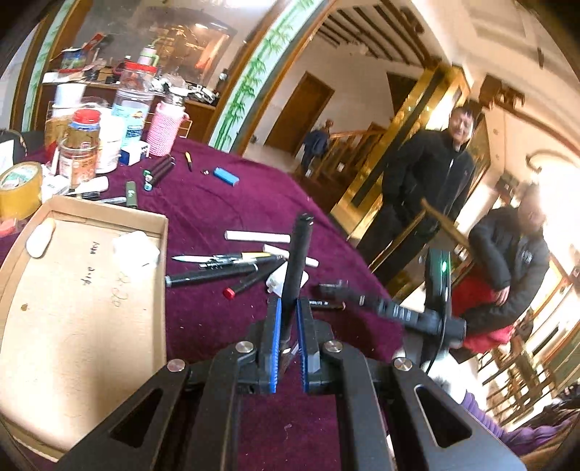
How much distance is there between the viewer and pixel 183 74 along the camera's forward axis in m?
0.920

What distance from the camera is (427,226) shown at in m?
1.033

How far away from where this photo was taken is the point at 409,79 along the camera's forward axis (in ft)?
9.338

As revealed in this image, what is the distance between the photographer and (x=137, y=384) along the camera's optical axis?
0.443ft

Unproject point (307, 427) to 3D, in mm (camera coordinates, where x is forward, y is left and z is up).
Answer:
(182, -21, -202)

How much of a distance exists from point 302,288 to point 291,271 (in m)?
0.271

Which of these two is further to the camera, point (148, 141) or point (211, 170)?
point (211, 170)

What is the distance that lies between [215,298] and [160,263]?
0.279ft

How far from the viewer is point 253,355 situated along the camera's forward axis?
0.238 feet

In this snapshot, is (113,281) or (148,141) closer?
(113,281)

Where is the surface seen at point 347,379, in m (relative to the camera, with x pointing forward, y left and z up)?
(0.058, -0.018, -0.042)

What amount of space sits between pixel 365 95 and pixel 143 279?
226.66 inches

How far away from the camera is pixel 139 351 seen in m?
0.160

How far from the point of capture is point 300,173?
3.552 m

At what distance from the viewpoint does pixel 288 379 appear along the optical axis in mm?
229

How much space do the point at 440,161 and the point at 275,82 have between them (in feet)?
3.570

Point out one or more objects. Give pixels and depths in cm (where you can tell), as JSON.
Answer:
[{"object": "purple tablecloth", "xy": [225, 203], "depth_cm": 47.2}, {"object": "black pen", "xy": [299, 261], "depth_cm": 11.2}, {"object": "black flashlight", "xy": [392, 308], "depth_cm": 21.4}, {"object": "shallow cardboard box", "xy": [73, 290]}, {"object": "crumpled white wad", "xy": [136, 248], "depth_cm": 22.0}]

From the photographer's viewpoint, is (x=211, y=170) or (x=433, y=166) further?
(x=433, y=166)
